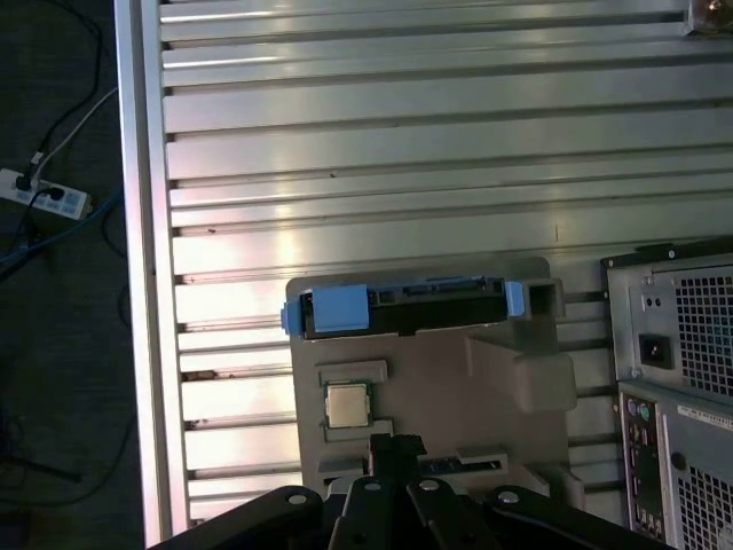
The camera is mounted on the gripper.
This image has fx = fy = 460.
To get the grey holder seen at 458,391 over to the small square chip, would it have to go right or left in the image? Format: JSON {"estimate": "left"}
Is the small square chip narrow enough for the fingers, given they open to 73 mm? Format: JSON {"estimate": true}
